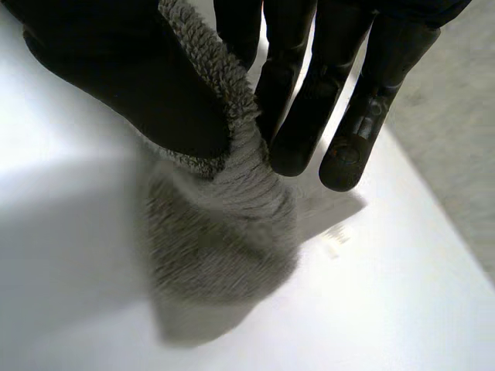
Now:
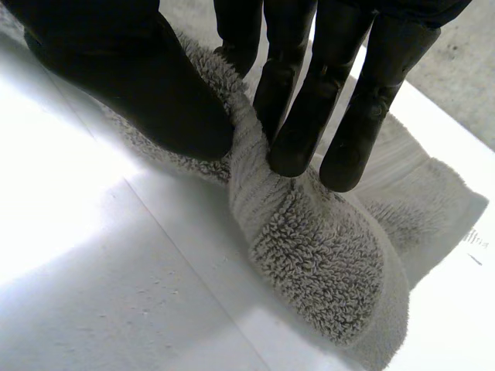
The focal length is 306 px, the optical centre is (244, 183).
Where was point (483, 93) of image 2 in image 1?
[433, 140]
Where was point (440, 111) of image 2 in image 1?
[397, 146]
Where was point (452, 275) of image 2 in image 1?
[366, 265]
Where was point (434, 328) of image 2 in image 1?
[344, 294]
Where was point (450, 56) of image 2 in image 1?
[415, 103]
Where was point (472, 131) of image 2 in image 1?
[417, 168]
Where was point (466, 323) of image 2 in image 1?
[366, 297]
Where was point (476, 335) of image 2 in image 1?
[370, 305]
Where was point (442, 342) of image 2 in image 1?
[346, 303]
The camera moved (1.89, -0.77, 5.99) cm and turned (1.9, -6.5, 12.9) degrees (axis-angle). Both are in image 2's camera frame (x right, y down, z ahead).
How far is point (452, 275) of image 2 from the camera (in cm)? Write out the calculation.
Match in image 1: (366, 265)
Lens distortion: small
With the camera's turn undone = (366, 265) rotated by (-1.9, 6.5, -12.9) degrees = (427, 246)
Parallax in y = 246 − 275 = -29 px
Pixels from centre = 246 − 183 = 63 px
Depth = (focal length × move down − pixels from centre × move ahead) / parallax = (306 × (-0.77) − 63 × 5.99) / (-29) = (-235.62 − 377.37) / (-29) = -612.99 / (-29) = 21.1 cm
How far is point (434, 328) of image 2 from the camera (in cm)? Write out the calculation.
Match in image 1: (344, 294)
Lens distortion: small
With the camera's turn undone = (344, 294) rotated by (-1.9, 6.5, -12.9) degrees = (411, 281)
Parallax in y = 281 − 328 = -47 px
Pixels from centre = 281 − 183 = 98 px
Depth = (focal length × move down − pixels from centre × move ahead) / parallax = (306 × (-0.77) − 98 × 5.99) / (-47) = (-235.62 − 587.02) / (-47) = -822.64 / (-47) = 17.5 cm
